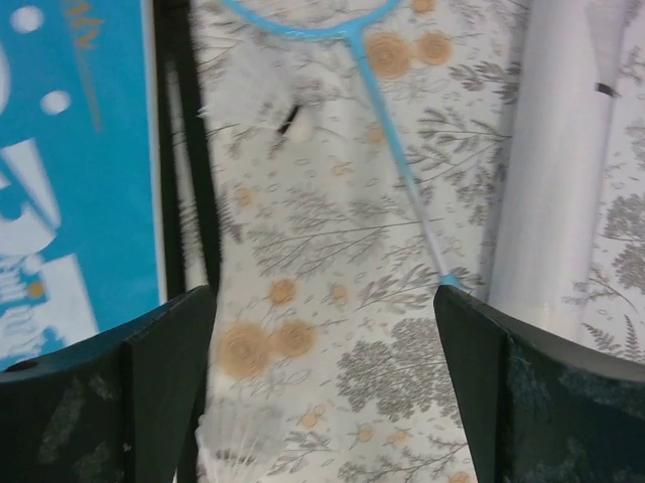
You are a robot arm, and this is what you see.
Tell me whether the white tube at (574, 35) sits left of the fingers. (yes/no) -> No
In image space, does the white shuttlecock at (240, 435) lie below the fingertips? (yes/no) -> Yes
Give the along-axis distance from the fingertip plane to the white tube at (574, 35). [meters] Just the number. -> 0.207
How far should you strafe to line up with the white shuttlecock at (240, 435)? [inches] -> 2.6 to the left
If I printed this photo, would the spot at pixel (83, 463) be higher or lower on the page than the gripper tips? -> Lower
